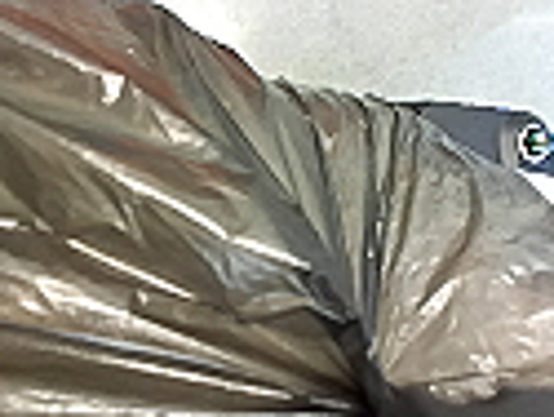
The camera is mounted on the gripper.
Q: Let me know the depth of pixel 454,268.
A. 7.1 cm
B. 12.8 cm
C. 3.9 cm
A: B.
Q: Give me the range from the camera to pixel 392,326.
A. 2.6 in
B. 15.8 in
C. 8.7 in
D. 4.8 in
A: D.
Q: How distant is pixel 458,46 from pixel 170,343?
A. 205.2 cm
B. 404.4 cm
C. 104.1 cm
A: C.
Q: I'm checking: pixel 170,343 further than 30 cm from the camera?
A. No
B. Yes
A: A.
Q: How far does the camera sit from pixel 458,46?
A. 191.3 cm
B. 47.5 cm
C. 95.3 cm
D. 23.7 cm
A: C.
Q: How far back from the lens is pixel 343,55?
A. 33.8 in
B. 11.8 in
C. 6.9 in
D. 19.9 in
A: A.
